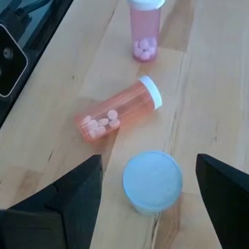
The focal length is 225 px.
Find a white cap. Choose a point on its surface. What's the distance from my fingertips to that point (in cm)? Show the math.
Where the fingertips would meet: pixel (153, 163), depth ≈ 10.9 cm
White cap: pixel (153, 181), depth ≈ 9.6 cm
Forward = object depth − fingertip depth = 9.6 − 10.9 = -1.3 cm
Right of the fingertips ≈ -0.1 cm
Down from the fingertips ≈ 0.6 cm
Distance = √(forward² + right² + down²) = √((-1.3)² + (-0.1)² + 0.6²) = 1.4 cm
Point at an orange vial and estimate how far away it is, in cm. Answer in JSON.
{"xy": [117, 114], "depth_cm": 17.0}
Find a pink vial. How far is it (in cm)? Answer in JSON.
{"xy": [144, 28], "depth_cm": 17.0}
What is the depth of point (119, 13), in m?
0.232
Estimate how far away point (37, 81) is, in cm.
19.7
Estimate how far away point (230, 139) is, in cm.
16.5
